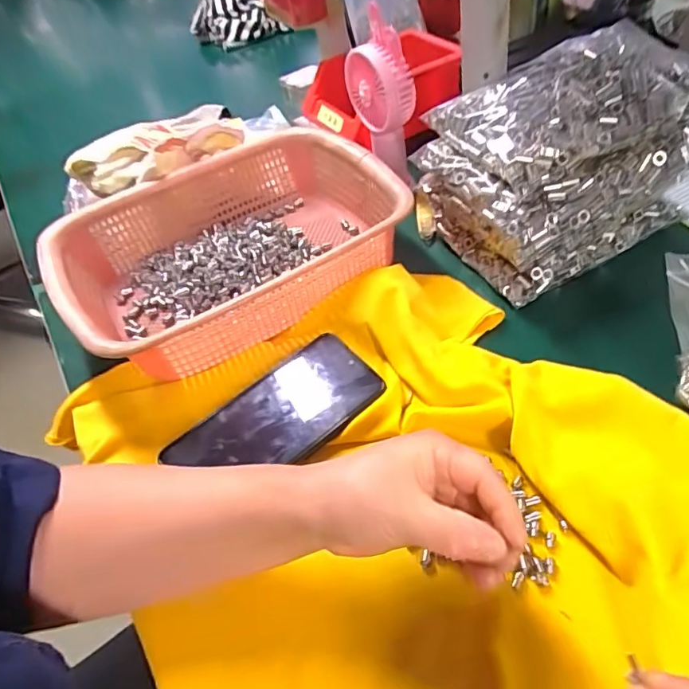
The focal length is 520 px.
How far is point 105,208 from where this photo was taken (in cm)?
53.1

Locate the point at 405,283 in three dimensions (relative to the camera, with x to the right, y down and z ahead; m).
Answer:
(0.054, -0.049, 0.435)

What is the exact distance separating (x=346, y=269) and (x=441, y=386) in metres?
0.144

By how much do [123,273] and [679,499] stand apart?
532 mm

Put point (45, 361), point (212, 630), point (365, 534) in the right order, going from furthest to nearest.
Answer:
point (45, 361) → point (212, 630) → point (365, 534)

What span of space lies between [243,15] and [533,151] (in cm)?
83.5

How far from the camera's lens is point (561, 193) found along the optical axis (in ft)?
1.284

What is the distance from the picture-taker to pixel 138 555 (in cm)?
28.6

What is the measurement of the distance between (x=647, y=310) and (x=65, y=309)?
1.569 feet

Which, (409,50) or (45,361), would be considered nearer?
(409,50)

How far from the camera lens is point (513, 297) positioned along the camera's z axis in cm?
45.3

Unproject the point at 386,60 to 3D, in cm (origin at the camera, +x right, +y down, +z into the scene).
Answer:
(4.3, -25.5, 49.3)

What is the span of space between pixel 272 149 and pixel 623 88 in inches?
13.38

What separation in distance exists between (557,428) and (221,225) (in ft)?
1.368

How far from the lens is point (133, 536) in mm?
283

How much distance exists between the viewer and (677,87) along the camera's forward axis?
400mm

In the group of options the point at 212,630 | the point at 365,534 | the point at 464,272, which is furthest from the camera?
the point at 464,272

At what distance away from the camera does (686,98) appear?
397 millimetres

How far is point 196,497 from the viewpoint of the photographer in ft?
0.949

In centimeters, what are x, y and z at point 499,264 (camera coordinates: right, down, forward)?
(14.3, -7.1, 46.3)

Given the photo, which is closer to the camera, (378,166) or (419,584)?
(419,584)

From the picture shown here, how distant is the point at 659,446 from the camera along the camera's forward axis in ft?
1.084
